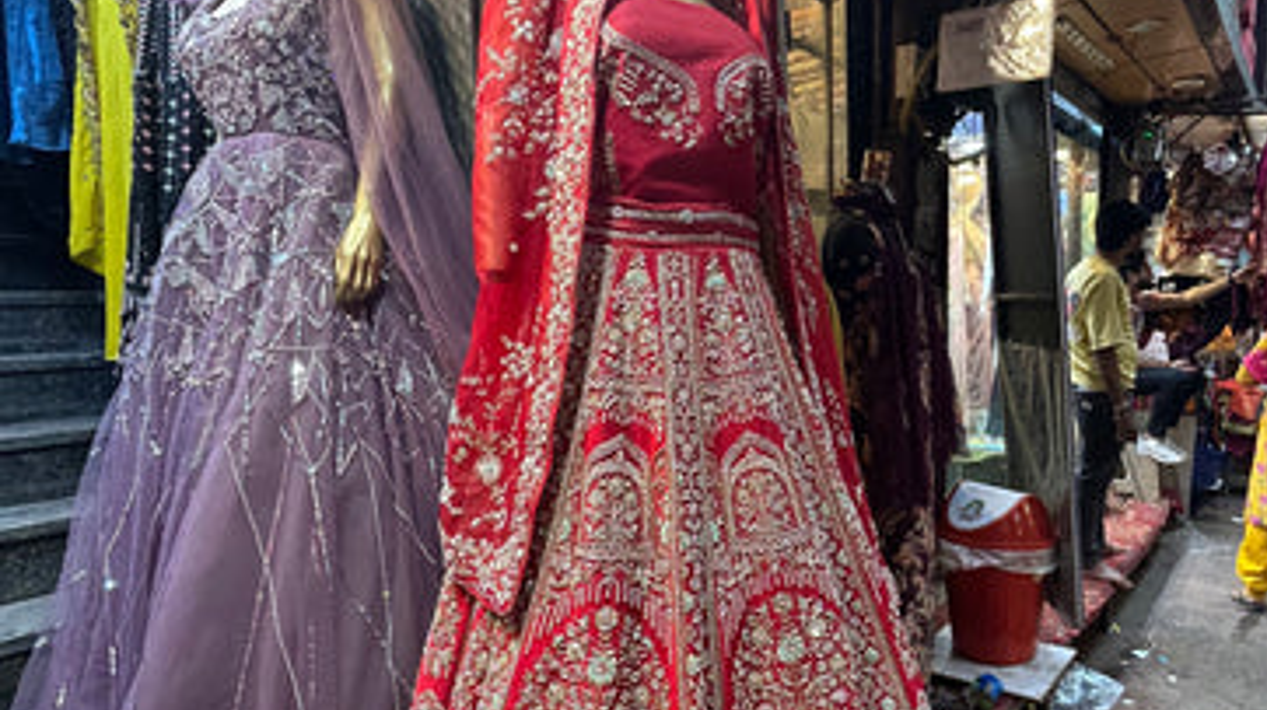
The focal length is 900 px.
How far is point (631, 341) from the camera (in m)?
1.11
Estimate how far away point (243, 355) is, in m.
1.30
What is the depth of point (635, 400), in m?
1.10
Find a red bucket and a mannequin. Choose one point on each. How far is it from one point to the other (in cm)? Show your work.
Red bucket: at (995, 571), depth ≈ 236.2 cm
Mannequin: at (652, 529), depth ≈ 106.8 cm
Offset in the image plane ≈ 84.1 cm
Depth offset = 236.2 - 106.8 = 129.4 cm
Distance = √(offset in the image plane² + depth offset²) = √(84.1² + 129.4²) = 154.3 cm
